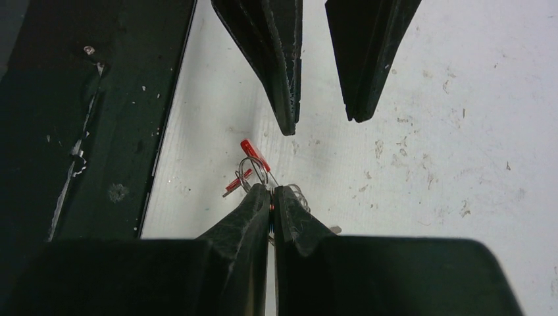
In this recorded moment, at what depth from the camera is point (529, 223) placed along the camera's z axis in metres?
0.360

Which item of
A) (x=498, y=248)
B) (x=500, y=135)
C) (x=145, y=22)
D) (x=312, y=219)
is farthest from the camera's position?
(x=500, y=135)

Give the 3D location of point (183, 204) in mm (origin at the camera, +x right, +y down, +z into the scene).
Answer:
(-85, 43, 261)

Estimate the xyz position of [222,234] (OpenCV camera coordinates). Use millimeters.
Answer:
(-16, 23, 83)

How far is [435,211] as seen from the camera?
0.328 metres

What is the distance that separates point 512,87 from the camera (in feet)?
1.292

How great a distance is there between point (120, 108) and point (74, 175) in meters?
0.069

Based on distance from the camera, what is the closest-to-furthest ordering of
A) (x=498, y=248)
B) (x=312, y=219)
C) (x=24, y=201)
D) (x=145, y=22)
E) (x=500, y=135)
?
(x=312, y=219) < (x=24, y=201) < (x=145, y=22) < (x=498, y=248) < (x=500, y=135)

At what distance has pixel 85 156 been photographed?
24.7 centimetres

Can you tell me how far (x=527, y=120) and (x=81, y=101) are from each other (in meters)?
0.538

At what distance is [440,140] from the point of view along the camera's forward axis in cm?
34.7

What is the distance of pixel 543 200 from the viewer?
0.373 metres

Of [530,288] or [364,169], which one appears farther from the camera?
[530,288]

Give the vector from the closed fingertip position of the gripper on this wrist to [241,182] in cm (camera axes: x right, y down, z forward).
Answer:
(-3.2, 0.5, 12.8)

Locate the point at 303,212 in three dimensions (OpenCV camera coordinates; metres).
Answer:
(0.009, 0.020, 0.103)

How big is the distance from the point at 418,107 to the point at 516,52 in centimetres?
20.7

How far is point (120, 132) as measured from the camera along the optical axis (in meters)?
0.257

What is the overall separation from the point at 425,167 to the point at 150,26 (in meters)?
0.335

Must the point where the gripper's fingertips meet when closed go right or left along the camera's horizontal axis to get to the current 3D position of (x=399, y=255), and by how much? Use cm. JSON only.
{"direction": "right", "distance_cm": 1.7}

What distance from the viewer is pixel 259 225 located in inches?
4.06

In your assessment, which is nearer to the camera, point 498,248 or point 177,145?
point 177,145

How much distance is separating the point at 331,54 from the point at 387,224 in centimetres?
20.1

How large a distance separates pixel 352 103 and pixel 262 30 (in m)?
0.055

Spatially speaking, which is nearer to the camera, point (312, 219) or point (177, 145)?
point (312, 219)

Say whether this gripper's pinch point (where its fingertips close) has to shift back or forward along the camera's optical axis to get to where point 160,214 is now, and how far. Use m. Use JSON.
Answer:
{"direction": "forward", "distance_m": 0.105}

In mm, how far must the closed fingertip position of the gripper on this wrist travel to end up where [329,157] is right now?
167

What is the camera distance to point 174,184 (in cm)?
26.2
